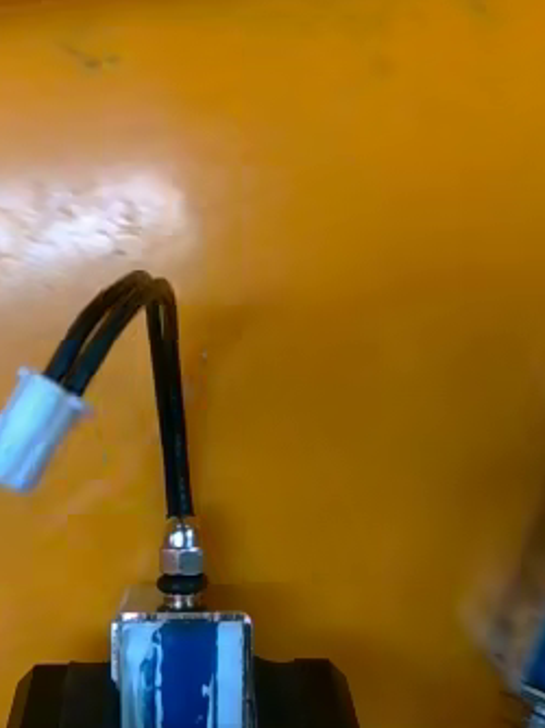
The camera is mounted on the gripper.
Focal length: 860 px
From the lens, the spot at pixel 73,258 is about 112 mm away.
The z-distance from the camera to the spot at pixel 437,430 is 114 mm.
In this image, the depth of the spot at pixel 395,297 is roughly 113 mm.
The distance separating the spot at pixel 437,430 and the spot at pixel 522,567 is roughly 20 mm.
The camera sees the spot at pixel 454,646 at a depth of 115 mm.
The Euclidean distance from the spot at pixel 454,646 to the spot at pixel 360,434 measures 29 mm.
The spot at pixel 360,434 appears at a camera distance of 114 mm.
